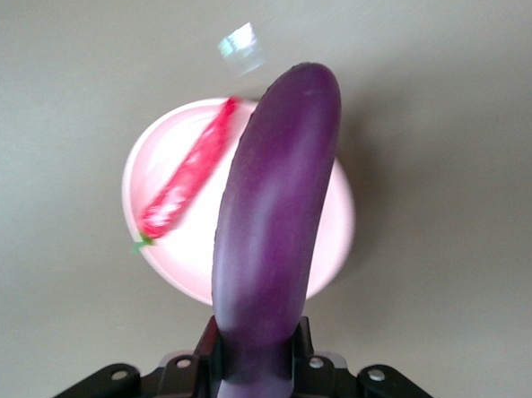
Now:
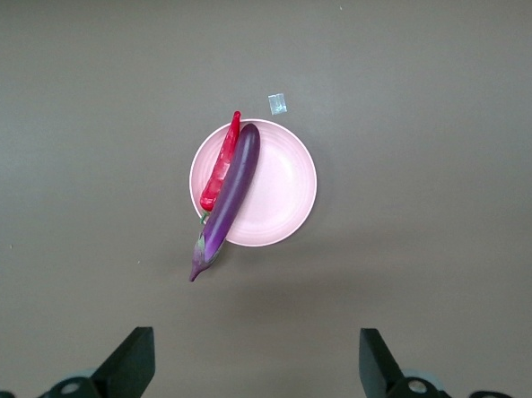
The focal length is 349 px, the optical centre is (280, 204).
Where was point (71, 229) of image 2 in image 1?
[23, 297]
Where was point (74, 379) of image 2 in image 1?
on the gripper
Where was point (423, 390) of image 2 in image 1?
on the gripper
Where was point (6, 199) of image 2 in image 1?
out of view
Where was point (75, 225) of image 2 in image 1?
[25, 292]
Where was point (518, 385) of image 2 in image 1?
out of view
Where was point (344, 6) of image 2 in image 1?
out of view
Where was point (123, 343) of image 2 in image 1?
on the gripper
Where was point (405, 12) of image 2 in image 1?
out of view
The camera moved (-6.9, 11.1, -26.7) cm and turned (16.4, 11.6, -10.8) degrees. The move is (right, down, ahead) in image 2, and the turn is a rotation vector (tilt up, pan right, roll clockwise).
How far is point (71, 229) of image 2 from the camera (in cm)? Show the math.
Same point in image 1: (23, 297)
Lens distortion: small
With the camera's turn undone = (23, 297) rotated by (-16.4, -11.6, 10.8) degrees = (-183, 373)
Disparity in x = -183 - 71 = -254 px
Pixels from centre = -183 - 280 = -463 px
Depth = (focal length * move right - pixels from centre * move ahead) / disparity = (349 * (-6.9) - (-463) * (-26.7)) / (-254) = (-2408.1 - 12362.1) / (-254) = -14770.2 / (-254) = 58.2 cm
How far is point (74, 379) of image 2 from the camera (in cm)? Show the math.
Same point in image 1: it moves with the camera, so can't triangulate
Estimated depth ≈ 10.6 cm
